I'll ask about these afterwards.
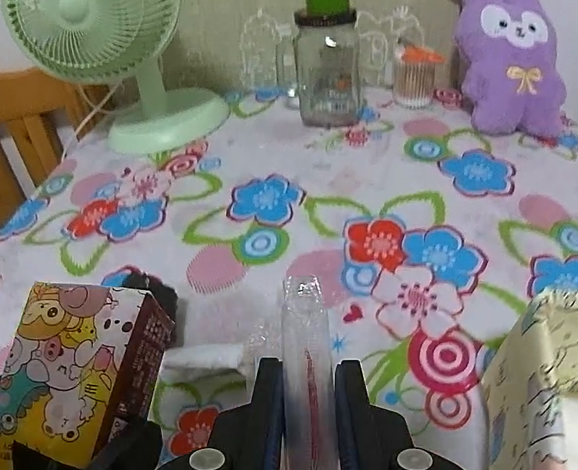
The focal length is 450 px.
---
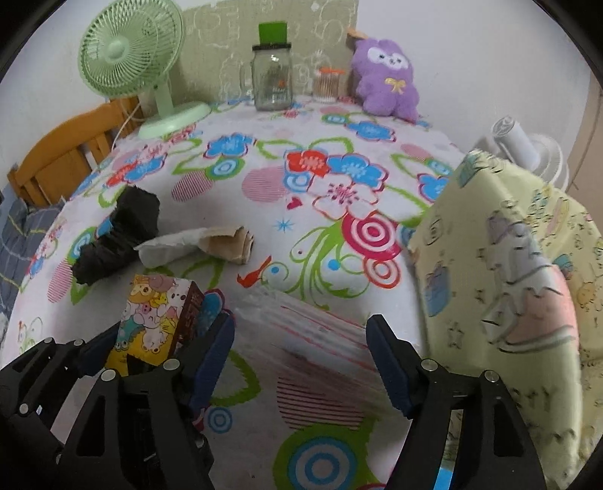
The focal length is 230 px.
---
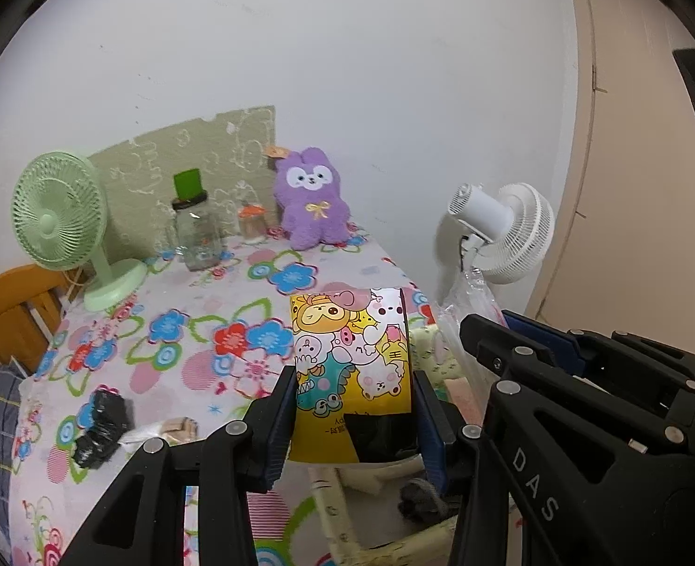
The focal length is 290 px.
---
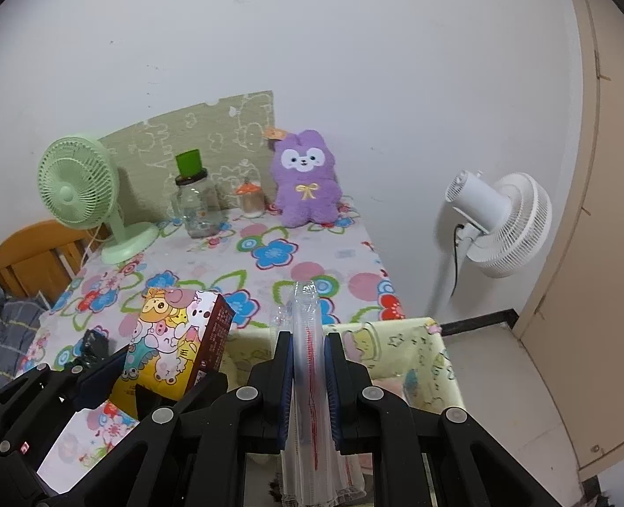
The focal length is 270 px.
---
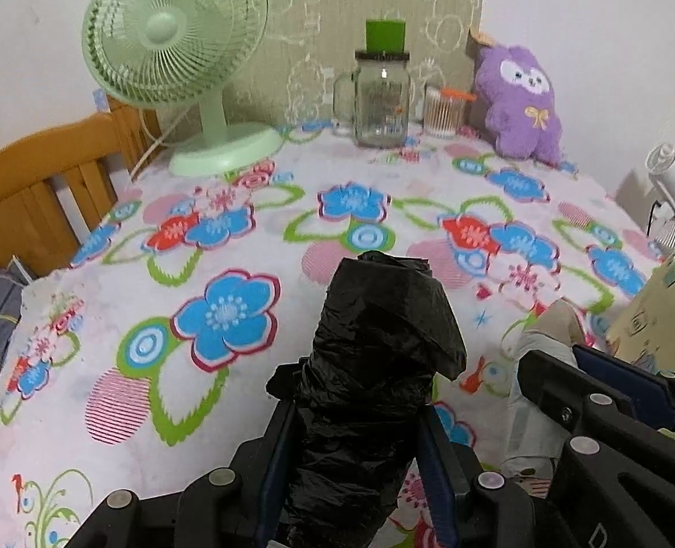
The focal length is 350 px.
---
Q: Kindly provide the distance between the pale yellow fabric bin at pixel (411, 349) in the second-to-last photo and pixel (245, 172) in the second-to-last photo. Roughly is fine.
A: 56 cm
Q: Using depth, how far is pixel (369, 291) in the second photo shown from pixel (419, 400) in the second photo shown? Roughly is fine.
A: 10 cm
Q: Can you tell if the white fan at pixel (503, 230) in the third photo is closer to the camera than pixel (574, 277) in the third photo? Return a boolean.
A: True
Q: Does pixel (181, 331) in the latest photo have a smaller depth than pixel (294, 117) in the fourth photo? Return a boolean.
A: True
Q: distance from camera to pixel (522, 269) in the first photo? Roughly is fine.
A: 32 cm
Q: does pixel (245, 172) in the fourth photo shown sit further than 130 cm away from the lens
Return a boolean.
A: False
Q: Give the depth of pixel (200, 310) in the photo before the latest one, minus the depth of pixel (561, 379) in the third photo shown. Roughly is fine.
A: 6 cm
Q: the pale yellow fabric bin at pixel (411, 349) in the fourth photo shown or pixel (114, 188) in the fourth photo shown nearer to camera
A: The pale yellow fabric bin at pixel (411, 349) in the fourth photo shown
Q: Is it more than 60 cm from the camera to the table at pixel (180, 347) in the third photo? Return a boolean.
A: False
